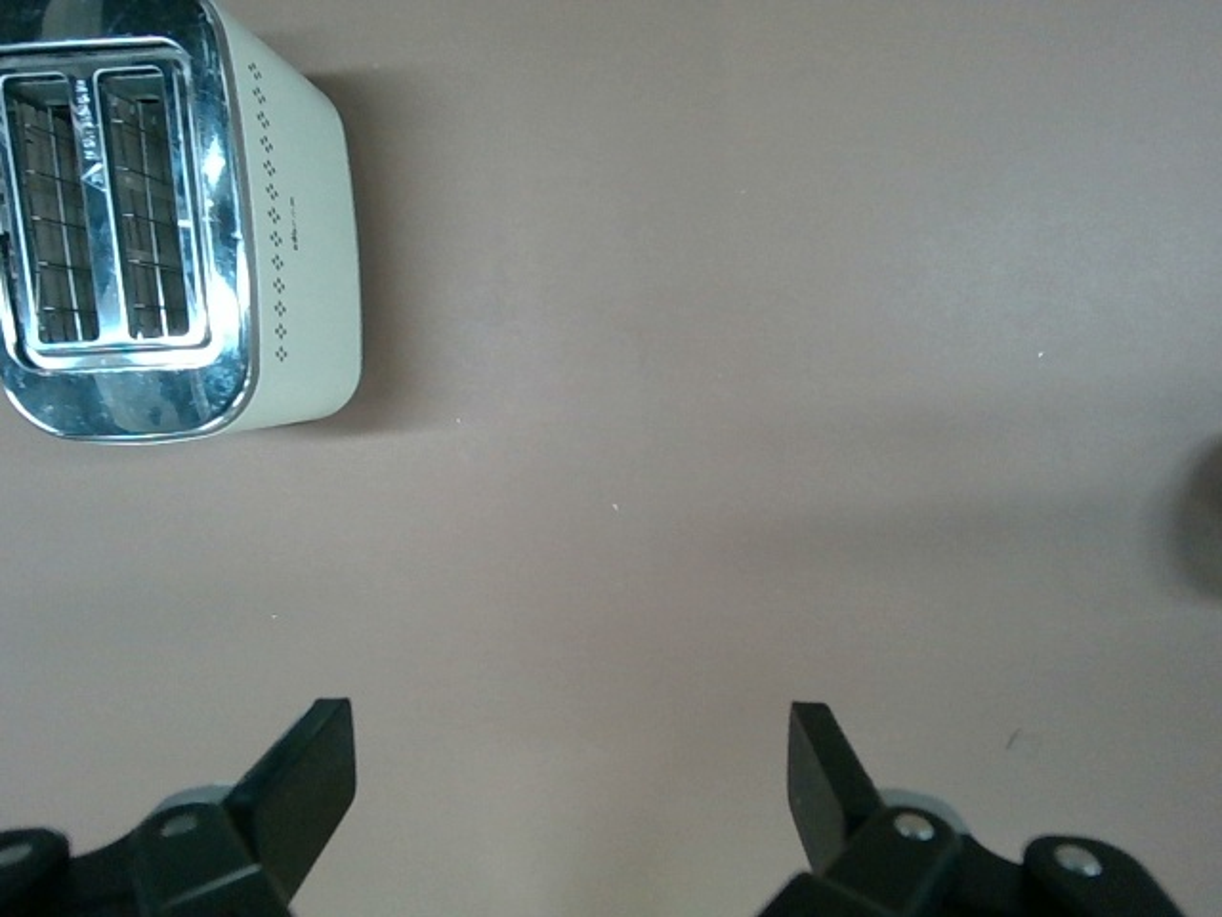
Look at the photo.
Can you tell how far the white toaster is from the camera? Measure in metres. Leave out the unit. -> 0.441
